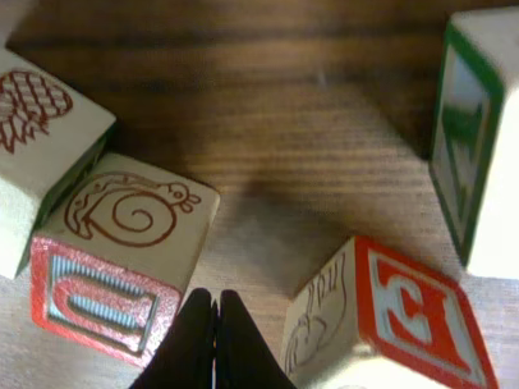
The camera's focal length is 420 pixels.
How wide is the red-faced block at pixel (118, 242) from the gripper's point of view (m)?
0.029
How far does the red-faced block at pixel (118, 242) lie from the point of view of this shot (m)?
0.080
How long is the red-faced block at pixel (118, 242) from one end to the other (m)?
0.041
